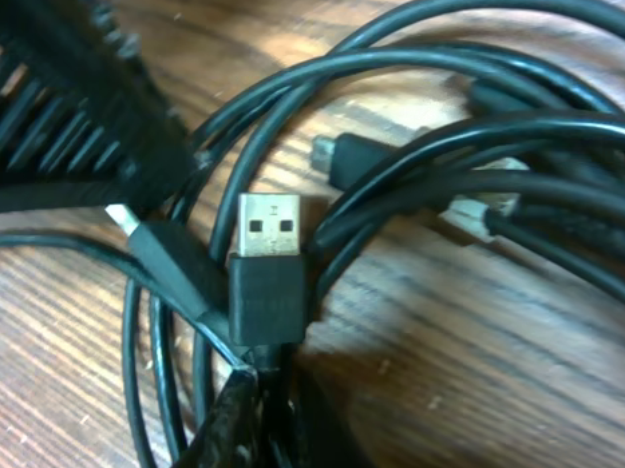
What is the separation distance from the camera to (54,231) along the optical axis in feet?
0.407

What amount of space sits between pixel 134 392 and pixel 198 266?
0.047 m

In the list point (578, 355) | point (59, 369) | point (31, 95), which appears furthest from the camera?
point (59, 369)

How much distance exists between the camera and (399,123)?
0.100 meters

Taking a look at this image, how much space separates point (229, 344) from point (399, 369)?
38 millimetres

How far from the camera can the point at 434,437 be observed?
9.7cm

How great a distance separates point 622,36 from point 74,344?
150 millimetres

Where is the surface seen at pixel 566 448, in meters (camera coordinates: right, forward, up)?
(0.051, 0.091, -0.043)

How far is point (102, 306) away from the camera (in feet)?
0.391

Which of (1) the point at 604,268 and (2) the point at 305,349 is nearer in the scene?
(1) the point at 604,268

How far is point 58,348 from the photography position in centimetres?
12.3

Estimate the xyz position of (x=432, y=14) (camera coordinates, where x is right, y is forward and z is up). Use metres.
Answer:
(0.026, 0.093, 0.047)

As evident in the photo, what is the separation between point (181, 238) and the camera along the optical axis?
96 millimetres

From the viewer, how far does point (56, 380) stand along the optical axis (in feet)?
0.403

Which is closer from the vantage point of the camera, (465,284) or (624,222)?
(624,222)

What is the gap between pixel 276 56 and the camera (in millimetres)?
108

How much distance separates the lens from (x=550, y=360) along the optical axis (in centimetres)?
9.2

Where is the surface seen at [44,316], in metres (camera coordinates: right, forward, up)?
(-0.080, 0.124, -0.025)

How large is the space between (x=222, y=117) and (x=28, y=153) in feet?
0.147

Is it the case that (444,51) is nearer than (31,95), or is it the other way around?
(31,95)

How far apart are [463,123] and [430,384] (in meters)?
0.056

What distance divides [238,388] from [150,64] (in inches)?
3.53

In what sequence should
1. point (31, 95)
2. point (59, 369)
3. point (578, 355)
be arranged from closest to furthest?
1. point (31, 95)
2. point (578, 355)
3. point (59, 369)
